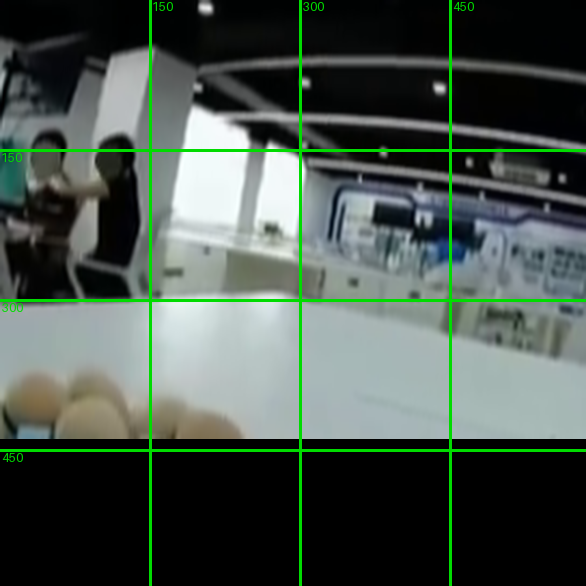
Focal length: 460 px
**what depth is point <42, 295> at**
221 centimetres

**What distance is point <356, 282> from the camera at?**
291 centimetres

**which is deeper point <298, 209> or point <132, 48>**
point <298, 209>

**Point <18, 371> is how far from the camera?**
35 centimetres

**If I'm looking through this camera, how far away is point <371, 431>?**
39 centimetres

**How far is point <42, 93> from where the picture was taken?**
162 centimetres

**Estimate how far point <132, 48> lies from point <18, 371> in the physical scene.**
513 centimetres

